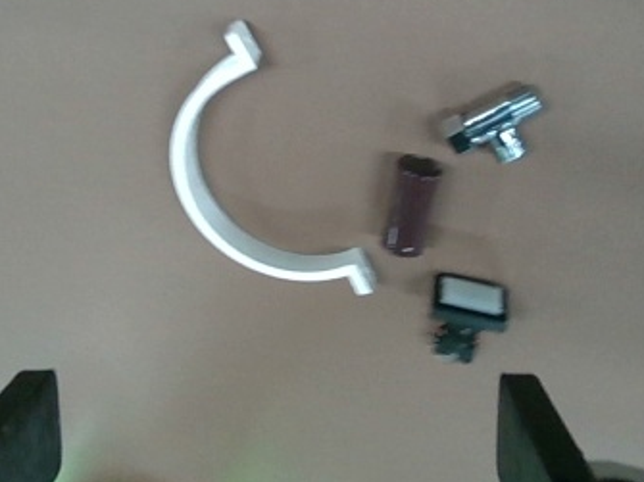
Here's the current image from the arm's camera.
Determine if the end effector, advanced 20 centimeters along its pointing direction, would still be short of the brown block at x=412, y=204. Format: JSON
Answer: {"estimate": true}
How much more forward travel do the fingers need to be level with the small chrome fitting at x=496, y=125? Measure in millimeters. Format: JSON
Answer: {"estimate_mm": 291}
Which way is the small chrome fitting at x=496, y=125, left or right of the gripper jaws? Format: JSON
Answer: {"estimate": "right"}
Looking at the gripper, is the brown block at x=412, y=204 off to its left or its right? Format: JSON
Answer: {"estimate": "right"}
